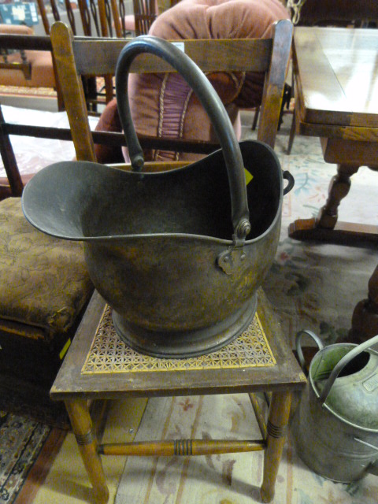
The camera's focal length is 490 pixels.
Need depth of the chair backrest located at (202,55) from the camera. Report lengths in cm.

90.6cm

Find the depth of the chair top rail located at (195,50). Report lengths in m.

0.902m

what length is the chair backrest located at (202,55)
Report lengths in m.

0.430m

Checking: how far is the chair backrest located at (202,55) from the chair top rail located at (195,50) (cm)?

1.6cm

